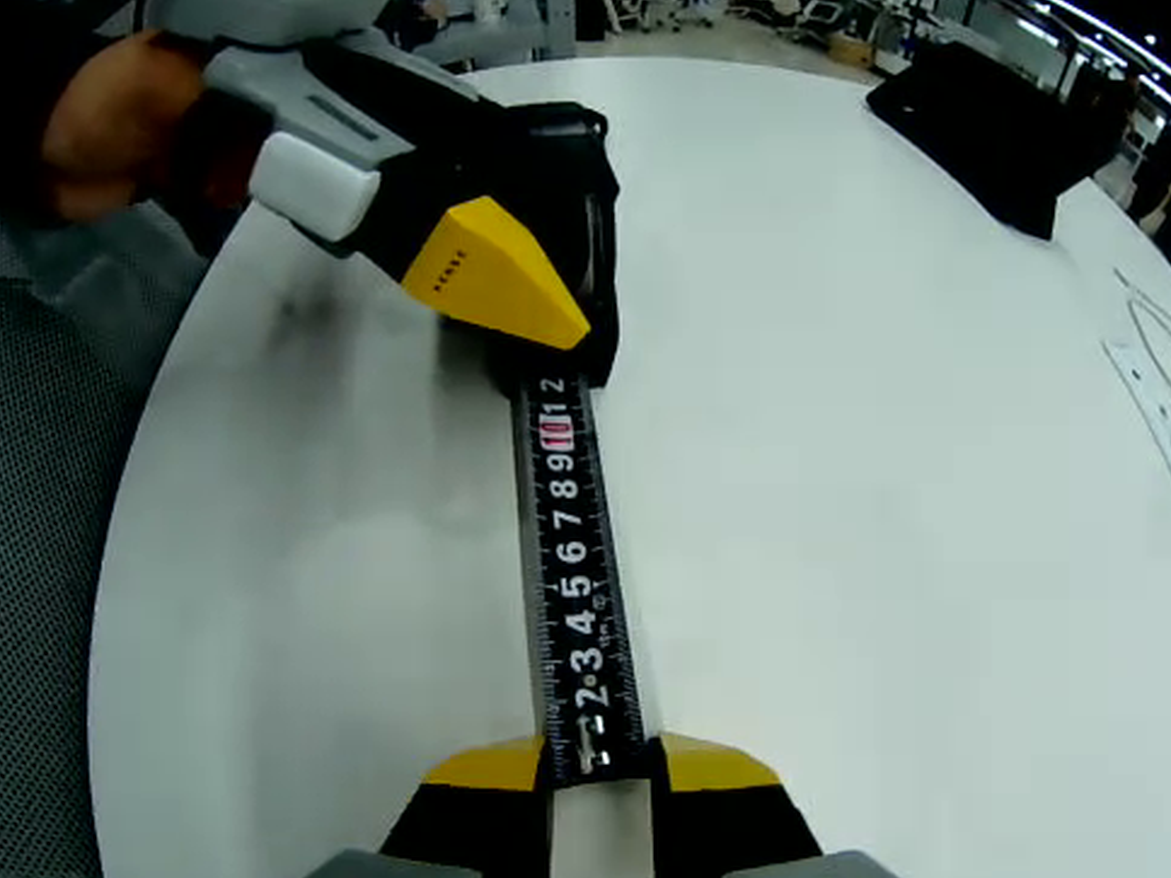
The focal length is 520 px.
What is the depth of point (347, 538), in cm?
15.4
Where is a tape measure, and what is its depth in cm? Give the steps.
Location: (579, 642)
Edges: (526, 585), (615, 573)
Apparent size = √((615 - 526)² + (585 - 573)²) = 90 px
True size ≈ 2.3 cm
Depth = focal length · true size / apparent size = 520 · 2.3 / 90 = 13.3 cm
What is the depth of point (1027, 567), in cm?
14.1
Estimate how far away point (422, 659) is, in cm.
13.6
